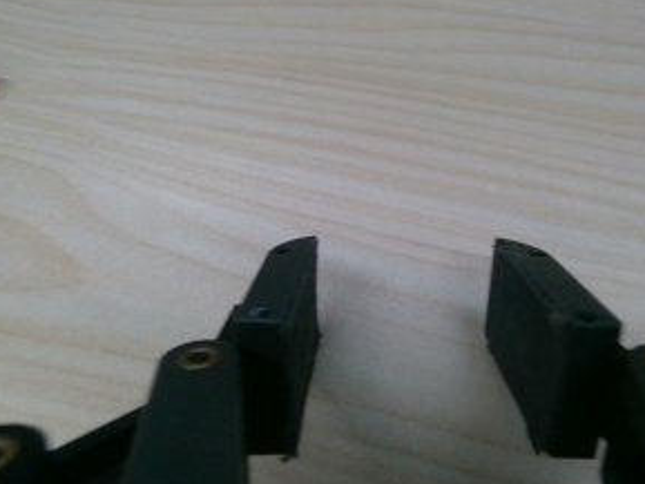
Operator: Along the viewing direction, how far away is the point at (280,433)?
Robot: Depth: 7.2 cm.
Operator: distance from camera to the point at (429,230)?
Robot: Roughly 12.3 cm.
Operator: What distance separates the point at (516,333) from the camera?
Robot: About 7.8 cm from the camera.
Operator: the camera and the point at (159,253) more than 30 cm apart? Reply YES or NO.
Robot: NO.
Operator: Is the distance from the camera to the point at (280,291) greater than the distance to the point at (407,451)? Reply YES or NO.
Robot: NO.
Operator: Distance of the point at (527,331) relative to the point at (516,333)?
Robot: I'd say 0.4 cm.
